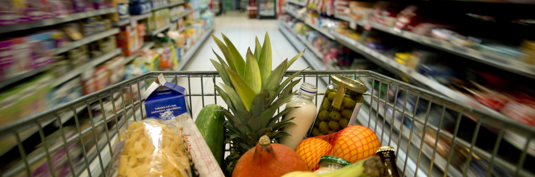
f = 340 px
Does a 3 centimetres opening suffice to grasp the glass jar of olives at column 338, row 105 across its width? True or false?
False

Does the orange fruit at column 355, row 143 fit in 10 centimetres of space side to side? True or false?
True

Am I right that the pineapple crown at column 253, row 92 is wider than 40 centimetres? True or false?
False

